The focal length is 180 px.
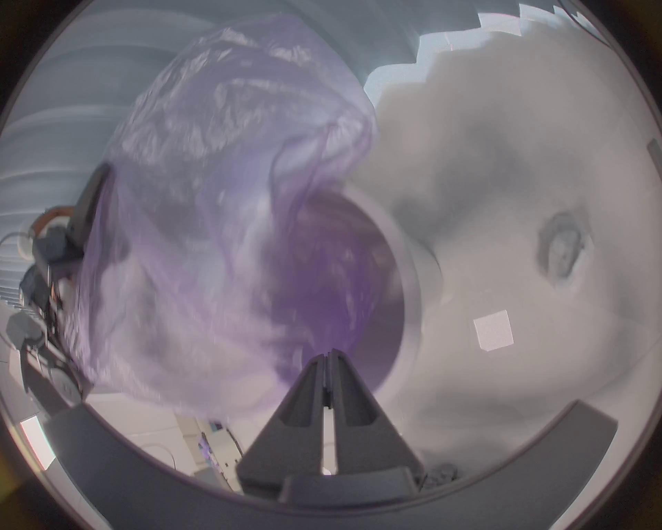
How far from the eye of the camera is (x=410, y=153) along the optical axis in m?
0.270

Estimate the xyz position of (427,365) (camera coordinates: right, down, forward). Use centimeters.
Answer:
(15.4, 16.2, 24.8)

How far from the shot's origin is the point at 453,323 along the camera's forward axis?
228 mm

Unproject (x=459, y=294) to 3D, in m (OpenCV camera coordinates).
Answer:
(0.184, 0.043, 0.226)

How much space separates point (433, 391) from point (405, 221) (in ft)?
0.951

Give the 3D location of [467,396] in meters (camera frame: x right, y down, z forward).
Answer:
(0.214, 0.208, 0.201)

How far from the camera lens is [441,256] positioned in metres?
0.244

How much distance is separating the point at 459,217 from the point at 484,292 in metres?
0.114

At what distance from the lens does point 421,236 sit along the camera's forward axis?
26.2cm

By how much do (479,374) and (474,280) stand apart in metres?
0.144

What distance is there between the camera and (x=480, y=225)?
0.680 feet

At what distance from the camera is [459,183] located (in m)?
0.223

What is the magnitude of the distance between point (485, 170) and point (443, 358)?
11.46 inches

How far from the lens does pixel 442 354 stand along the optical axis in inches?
9.27

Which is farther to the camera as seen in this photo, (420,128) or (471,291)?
(420,128)

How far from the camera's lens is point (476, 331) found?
20.7cm

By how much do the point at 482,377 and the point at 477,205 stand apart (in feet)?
0.836

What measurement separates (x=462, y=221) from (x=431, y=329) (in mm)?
168

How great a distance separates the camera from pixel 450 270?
235mm
